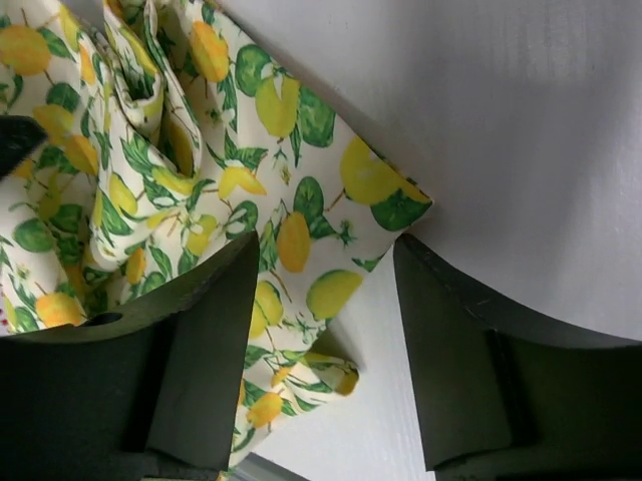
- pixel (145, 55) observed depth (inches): 6.8
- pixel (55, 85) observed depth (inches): 8.8
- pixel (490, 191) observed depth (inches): 5.2
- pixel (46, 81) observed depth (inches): 8.8
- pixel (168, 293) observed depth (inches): 3.8
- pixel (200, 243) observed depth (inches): 8.5
